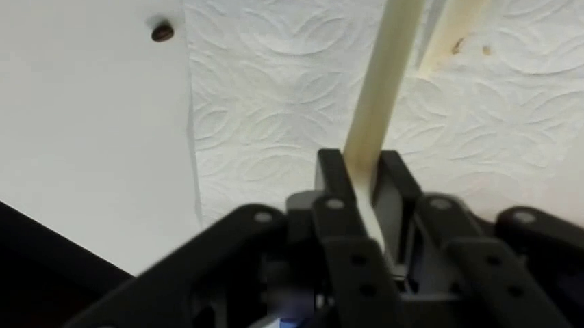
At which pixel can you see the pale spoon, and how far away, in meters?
(398, 33), 0.151 meters

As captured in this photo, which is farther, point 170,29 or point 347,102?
point 347,102

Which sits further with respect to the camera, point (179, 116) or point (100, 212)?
point (100, 212)

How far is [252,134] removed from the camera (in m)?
0.253

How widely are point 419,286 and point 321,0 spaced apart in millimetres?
120

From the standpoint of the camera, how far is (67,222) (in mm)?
322

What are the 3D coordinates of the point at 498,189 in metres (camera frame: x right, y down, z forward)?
(0.106, 0.013, 0.265)

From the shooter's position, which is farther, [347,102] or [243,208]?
[347,102]

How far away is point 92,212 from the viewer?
12.29 inches

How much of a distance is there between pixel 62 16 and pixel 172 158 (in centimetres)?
9.2

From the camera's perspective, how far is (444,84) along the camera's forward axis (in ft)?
0.731

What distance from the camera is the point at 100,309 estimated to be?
9.0 centimetres

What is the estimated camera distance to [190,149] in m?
0.266

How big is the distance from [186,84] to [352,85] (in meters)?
0.078

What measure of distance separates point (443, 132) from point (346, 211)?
0.429 feet

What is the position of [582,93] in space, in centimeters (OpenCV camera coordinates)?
(12.4, -3.0, 22.1)

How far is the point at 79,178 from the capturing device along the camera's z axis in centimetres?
29.0

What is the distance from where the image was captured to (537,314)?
8.6 centimetres
